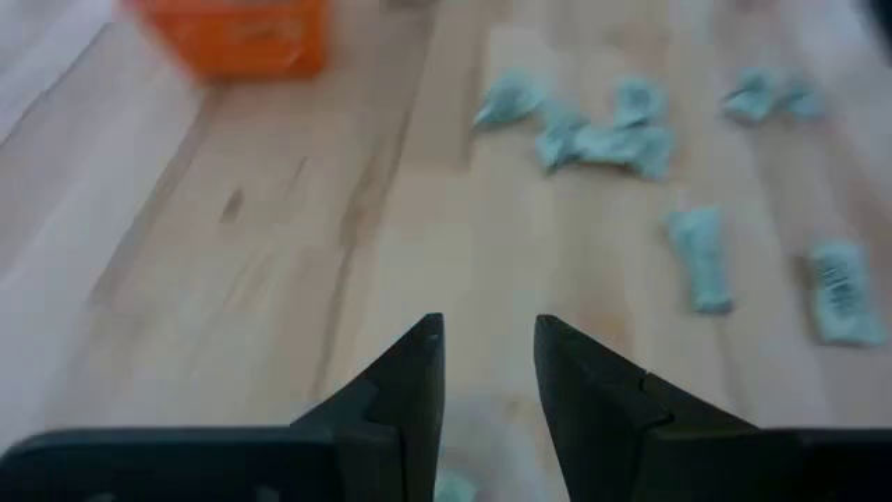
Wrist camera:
Does the pale green packet at column 846, row 320 appear somewhere other than right of the photo's centre? Format: JSON
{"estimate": "no"}

Which vertical rule-of-thirds line is the basket at column 237, row 39 nearer to: right or left? Format: JSON
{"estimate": "left"}

